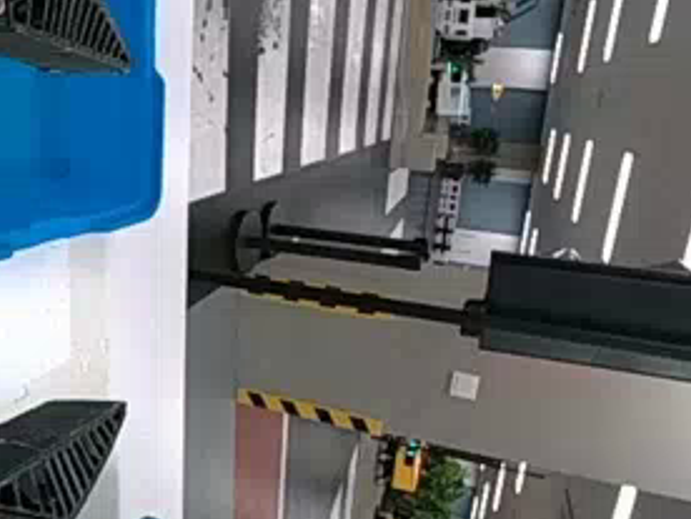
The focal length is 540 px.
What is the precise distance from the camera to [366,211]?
5.74 meters

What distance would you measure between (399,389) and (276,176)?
4.400 feet

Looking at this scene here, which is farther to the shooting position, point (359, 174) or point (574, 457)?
point (359, 174)

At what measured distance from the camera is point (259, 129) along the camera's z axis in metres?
2.72

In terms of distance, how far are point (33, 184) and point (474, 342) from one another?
7.567 ft

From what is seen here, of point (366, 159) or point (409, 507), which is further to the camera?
point (409, 507)

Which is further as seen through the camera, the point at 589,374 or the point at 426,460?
the point at 426,460

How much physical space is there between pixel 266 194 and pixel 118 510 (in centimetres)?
244.2

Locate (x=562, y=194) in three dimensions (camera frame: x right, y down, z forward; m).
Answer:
(3.523, -1.067, 8.993)

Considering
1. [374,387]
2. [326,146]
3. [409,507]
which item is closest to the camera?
[374,387]

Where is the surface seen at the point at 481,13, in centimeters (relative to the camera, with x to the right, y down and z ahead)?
(229.3, -415.6, 920.4)

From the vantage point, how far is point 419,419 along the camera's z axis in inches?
106.04

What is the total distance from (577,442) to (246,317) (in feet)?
5.52

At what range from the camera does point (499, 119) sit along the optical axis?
38.267ft

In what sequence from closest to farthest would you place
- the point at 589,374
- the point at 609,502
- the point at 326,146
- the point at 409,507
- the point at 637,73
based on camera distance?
the point at 589,374 < the point at 326,146 < the point at 609,502 < the point at 637,73 < the point at 409,507

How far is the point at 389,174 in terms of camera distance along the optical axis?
684.7 cm

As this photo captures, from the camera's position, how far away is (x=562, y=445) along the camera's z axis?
8.341ft

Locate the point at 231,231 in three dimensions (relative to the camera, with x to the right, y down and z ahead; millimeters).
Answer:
(-552, -133, 2593)

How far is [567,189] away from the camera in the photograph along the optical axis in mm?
8642

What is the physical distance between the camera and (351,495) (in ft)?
24.09

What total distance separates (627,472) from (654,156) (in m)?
3.67

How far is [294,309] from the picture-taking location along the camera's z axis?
2.72m

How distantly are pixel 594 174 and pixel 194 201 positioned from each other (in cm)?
657.4
